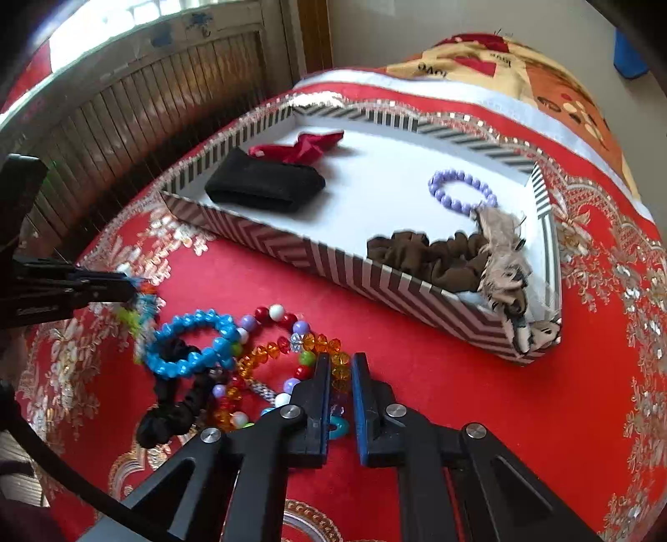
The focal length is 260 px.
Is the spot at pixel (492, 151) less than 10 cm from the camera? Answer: no
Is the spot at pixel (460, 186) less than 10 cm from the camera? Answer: no
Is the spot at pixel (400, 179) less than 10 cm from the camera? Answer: no
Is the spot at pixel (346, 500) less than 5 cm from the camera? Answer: no
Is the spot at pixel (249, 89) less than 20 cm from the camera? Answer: no
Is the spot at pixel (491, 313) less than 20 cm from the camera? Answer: yes
